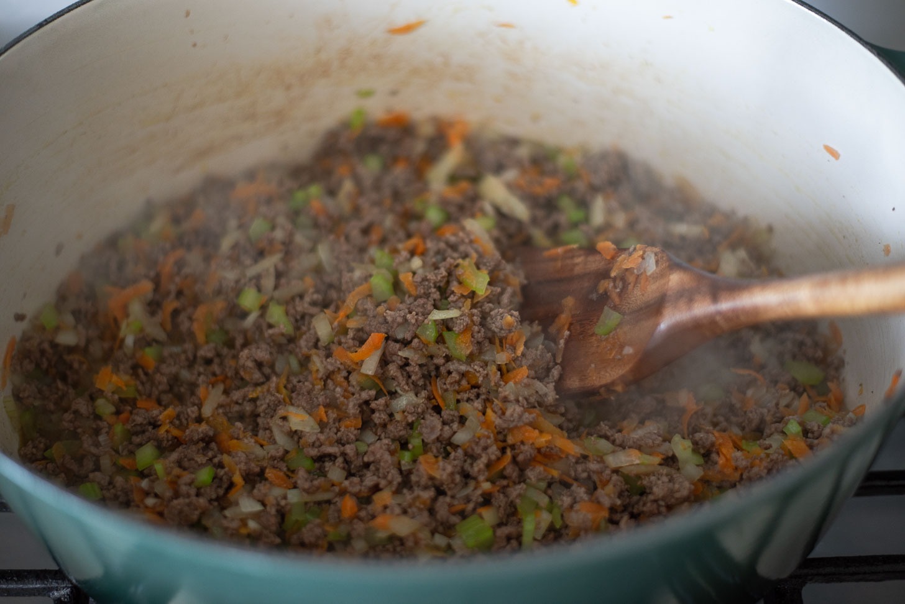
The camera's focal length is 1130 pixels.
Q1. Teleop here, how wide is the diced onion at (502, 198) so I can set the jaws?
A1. roughly 0.7 cm

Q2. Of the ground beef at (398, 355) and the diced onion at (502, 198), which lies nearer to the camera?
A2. the ground beef

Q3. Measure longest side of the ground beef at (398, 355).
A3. roughly 23.2 cm

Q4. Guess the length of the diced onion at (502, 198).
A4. roughly 2.0 cm

